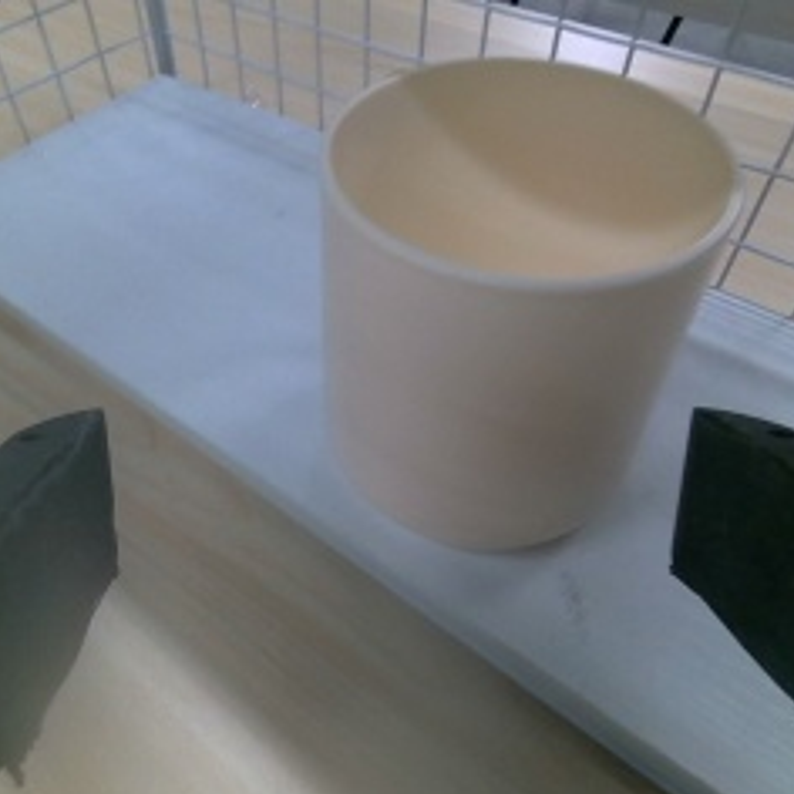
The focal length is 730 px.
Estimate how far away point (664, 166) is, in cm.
16.0
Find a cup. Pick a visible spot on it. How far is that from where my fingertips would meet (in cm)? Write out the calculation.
Where the fingertips would meet: pixel (386, 445), depth: about 11.2 cm
Cup: pixel (529, 186), depth: about 18.3 cm
Forward = object depth - fingertip depth = 18.3 - 11.2 = 7.1 cm
Right of the fingertips: about 4.2 cm
Down from the fingertips: about -6.1 cm
Straight-line distance = sqrt(forward^2 + right^2 + down^2) = sqrt(7.1^2 + 4.2^2 + (-6.1)^2) = 10.3 cm
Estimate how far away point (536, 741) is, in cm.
17.3
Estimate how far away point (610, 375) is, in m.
0.139
